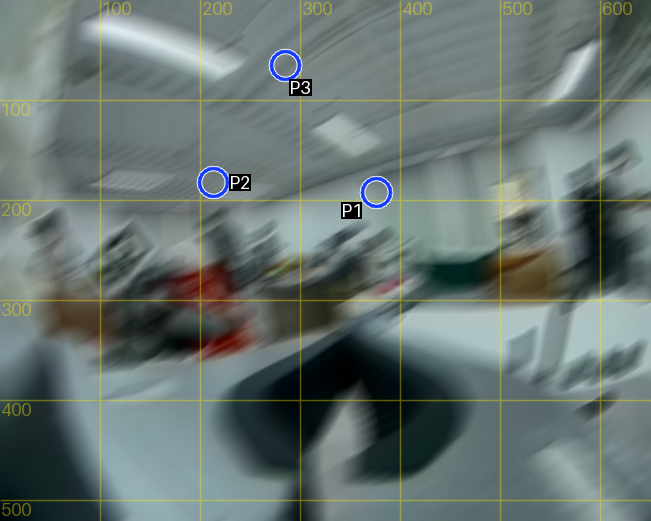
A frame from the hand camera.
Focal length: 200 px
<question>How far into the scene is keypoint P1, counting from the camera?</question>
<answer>Looking through the camera, keypoint P1 is about 391 cm away.</answer>
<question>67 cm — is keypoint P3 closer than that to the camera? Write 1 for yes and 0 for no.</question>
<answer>0</answer>
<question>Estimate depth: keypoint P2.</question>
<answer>The camera sees keypoint P2 at a depth of 415 cm.</answer>
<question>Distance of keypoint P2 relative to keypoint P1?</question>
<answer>Keypoint P2 lies at a distance from keypoint P1 of about 375 cm.</answer>
